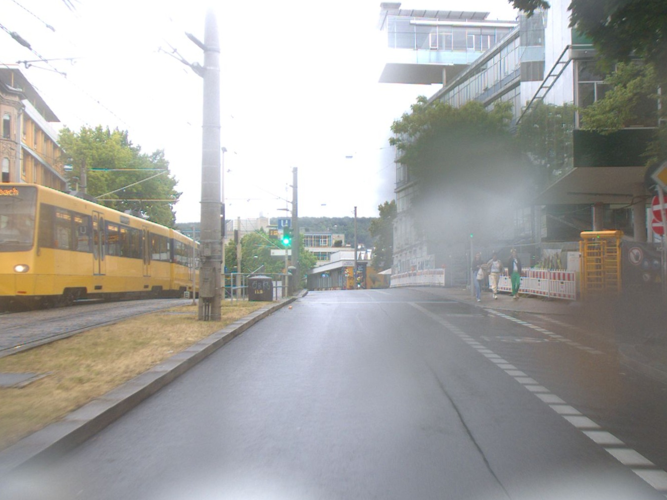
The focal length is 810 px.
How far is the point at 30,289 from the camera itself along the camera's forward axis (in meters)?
23.0

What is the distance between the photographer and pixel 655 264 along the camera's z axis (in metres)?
24.4

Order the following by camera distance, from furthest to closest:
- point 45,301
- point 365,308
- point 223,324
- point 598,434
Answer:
point 365,308
point 45,301
point 223,324
point 598,434

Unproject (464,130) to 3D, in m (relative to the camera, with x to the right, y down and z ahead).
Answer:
(7.72, -6.68, 47.29)

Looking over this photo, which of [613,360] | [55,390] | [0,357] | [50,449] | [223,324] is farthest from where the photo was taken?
[223,324]

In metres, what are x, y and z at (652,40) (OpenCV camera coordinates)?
(4.47, -2.81, 11.12)

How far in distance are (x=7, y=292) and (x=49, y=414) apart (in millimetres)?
17087

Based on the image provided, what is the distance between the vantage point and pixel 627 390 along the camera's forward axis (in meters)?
9.62

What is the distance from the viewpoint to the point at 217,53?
17927 millimetres

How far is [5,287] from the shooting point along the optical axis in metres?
22.8

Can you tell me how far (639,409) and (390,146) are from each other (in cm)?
4266

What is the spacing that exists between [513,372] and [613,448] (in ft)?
15.2

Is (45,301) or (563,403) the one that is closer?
(563,403)

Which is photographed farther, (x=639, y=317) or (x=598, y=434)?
(x=639, y=317)

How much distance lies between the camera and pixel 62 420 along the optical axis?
6.90 m

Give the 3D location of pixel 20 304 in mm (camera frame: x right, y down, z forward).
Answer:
(-8581, 1424, 22901)

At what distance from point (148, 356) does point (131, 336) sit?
277 centimetres

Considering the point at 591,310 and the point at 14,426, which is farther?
the point at 591,310

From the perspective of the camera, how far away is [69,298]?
26742 millimetres

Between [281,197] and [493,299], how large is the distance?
1787cm

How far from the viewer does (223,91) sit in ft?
59.2

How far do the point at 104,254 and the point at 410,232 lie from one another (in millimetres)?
34905

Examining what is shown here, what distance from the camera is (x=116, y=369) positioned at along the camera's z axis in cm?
985
